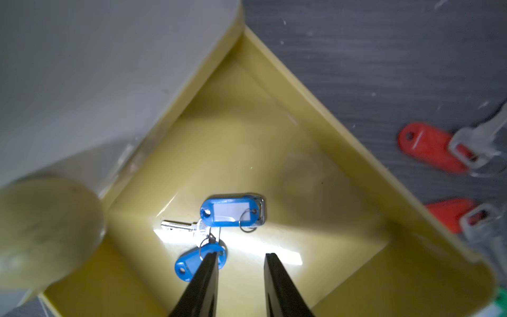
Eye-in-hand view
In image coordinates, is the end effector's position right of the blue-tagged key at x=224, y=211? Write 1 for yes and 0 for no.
1
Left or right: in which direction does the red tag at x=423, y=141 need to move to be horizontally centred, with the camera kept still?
left
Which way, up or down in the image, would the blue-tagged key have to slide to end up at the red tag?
up
